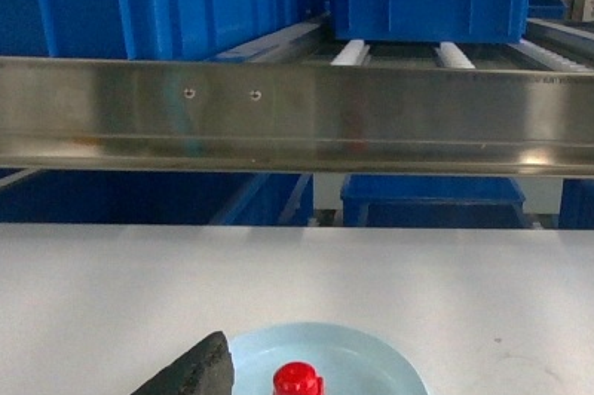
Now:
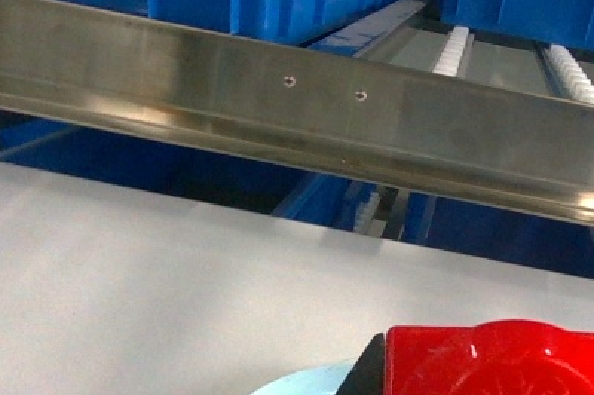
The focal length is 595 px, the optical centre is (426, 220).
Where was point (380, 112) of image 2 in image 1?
[274, 106]
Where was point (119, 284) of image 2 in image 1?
[61, 302]
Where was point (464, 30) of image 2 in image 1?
[359, 42]
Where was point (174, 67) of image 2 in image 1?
[81, 98]
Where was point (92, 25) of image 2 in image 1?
out of view
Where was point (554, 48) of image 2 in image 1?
[444, 45]
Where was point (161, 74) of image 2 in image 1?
[69, 107]
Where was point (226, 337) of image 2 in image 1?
[167, 327]
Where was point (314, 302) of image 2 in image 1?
[245, 286]
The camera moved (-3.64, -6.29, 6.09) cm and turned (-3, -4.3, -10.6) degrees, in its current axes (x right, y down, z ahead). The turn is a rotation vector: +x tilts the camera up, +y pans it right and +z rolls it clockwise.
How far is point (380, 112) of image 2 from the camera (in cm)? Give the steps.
Same point in image 1: (274, 106)
Lens distortion: small
Without the rotation = (274, 106) rotated by (3, 4.3, 10.6) degrees = (345, 53)
Shift in y = 53 - 112 = -59 px
Pixels from centre = 53 - 220 = -167 px
Depth = (focal length · move down - pixels from centre · move ahead) / shift = (595 · (-6.29) - (-167) · 6.09) / (-59) = (-3742.55 - (-1017.03)) / (-59) = -2725.52 / (-59) = 46.2 cm
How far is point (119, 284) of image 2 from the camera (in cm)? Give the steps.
Same point in image 1: (61, 302)
Lens distortion: small
Without the rotation = (61, 302) rotated by (3, 4.3, 10.6) degrees = (115, 207)
Shift in y = 207 - 284 = -77 px
Pixels from centre = 207 - 220 = -13 px
Depth = (focal length · move down - pixels from centre · move ahead) / shift = (595 · (-6.29) - (-13) · 6.09) / (-77) = (-3742.55 - (-79.17)) / (-77) = -3663.38 / (-77) = 47.6 cm
